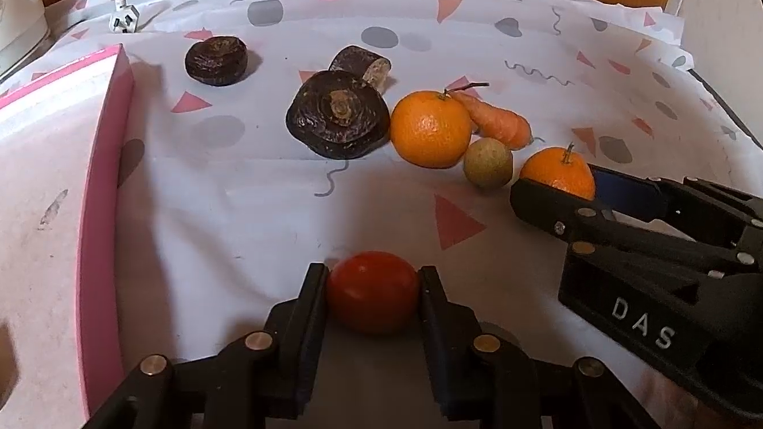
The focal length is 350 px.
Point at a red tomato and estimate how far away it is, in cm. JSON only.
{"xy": [374, 293], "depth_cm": 10.3}
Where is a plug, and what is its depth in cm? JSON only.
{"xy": [123, 20], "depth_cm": 26.1}
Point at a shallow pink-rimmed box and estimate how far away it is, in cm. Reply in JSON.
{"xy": [104, 184], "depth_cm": 11.9}
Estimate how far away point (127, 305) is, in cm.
10.3
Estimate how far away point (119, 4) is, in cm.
25.0
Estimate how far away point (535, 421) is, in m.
0.052
